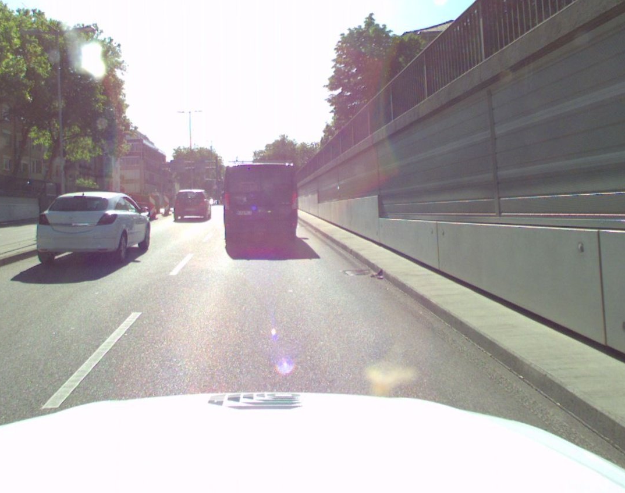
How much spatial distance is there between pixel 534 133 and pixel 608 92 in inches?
46.7

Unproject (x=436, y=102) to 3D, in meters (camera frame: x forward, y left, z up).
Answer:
(8.10, -1.71, 2.05)

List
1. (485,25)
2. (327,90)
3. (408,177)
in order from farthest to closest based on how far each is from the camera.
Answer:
(327,90) > (408,177) > (485,25)

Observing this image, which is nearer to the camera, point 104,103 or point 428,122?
point 428,122

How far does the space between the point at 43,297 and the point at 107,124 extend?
51804mm

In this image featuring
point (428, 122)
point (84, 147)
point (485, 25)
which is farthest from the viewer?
point (84, 147)

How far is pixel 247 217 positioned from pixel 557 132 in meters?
10.3

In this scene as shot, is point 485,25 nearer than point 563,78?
No

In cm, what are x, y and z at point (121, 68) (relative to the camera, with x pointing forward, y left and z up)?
(5855, 2131, 1944)

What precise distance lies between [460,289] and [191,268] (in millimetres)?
4979

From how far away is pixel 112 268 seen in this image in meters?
10.2

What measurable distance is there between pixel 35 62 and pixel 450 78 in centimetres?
3630

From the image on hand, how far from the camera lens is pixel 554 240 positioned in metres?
5.45

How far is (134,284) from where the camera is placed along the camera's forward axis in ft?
28.3

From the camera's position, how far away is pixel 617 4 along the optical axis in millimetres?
4159

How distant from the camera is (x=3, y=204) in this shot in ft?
97.2

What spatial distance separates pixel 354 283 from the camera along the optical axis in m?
8.86

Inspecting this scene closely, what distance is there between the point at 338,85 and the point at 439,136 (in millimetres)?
41352

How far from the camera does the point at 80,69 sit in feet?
160

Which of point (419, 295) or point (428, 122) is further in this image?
point (428, 122)

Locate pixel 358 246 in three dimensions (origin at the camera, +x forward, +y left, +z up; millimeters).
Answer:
(12856, -924, 49)

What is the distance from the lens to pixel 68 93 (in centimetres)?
4571

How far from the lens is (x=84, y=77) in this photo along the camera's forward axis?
48374 mm
